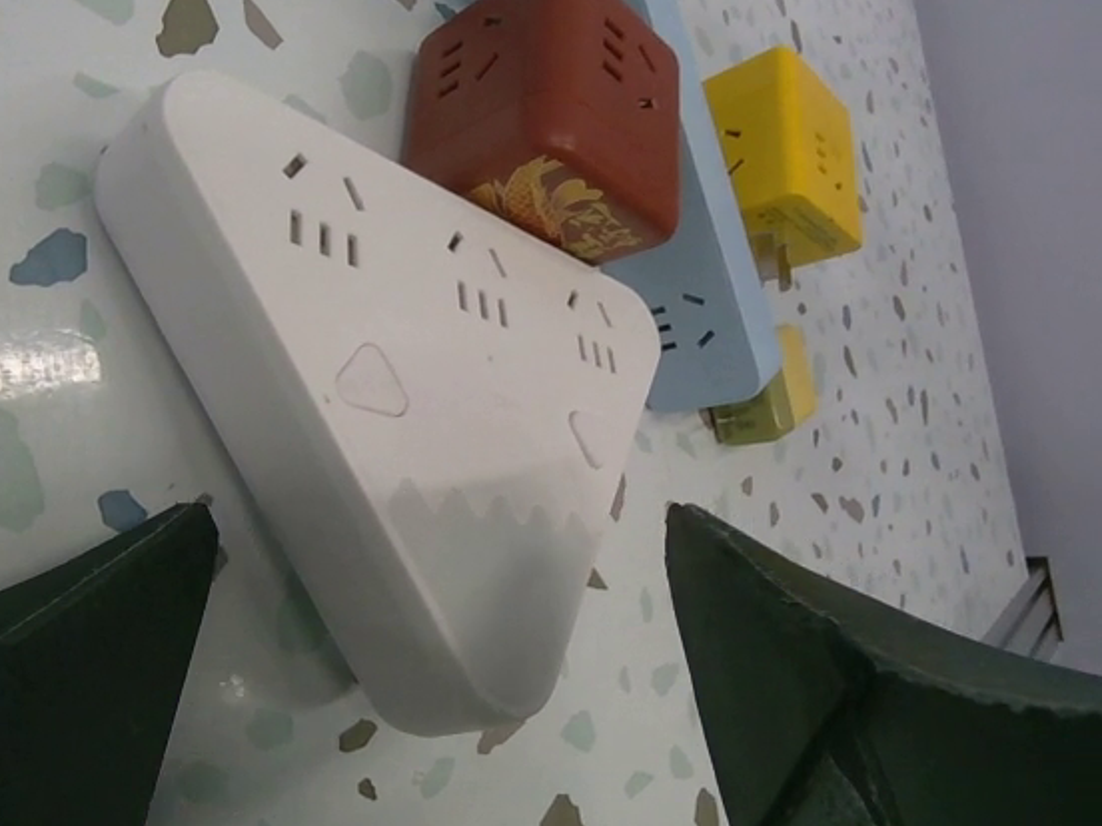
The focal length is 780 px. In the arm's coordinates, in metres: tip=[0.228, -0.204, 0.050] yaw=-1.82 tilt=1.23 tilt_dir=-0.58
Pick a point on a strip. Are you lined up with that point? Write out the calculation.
Strip: at (557, 108)
Where the gripper would land, going straight down: (437, 522)
Error right in the image ≈ 0.017 m
Error up in the image ≈ 0.090 m
Image right, in the arm's axes = (cos(yaw), sin(yaw)) = (cos(-1.82), sin(-1.82)) = (-0.247, -0.969)
Image up, in the arm's axes = (-sin(yaw), cos(yaw)) = (0.969, -0.247)
Move = error right × image right + error up × image up = 0.017 × (-0.247, -0.969) + 0.090 × (0.969, -0.247) = (0.083, -0.039) m
Goal = tip + move = (0.228, -0.204) + (0.083, -0.039) = (0.311, -0.243) m
Distance to move = √(0.083² + (-0.039)²) = 0.092 m
Lined up (within 0.02 m)? 0.092 ≥ 0.02, so no
